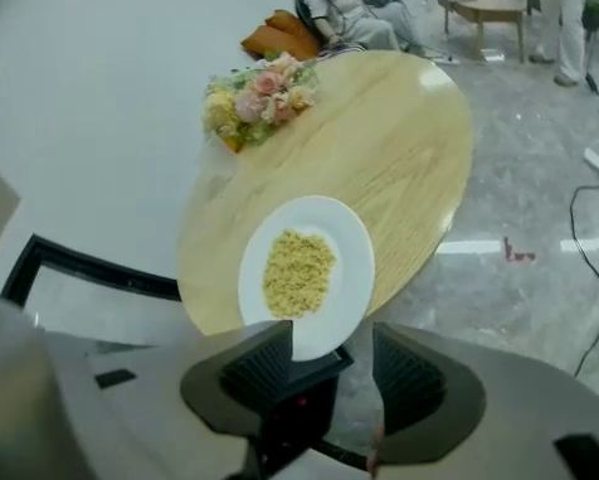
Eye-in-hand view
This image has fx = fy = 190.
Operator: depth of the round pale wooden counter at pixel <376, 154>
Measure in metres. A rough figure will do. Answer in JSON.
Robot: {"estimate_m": 0.17}
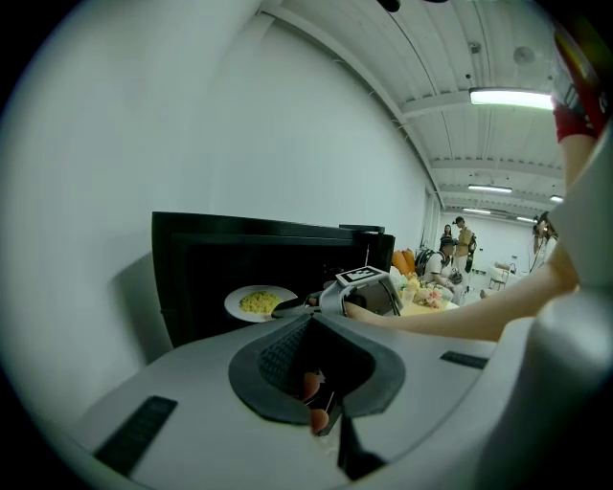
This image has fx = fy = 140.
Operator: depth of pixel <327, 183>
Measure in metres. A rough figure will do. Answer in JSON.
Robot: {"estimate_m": 1.02}
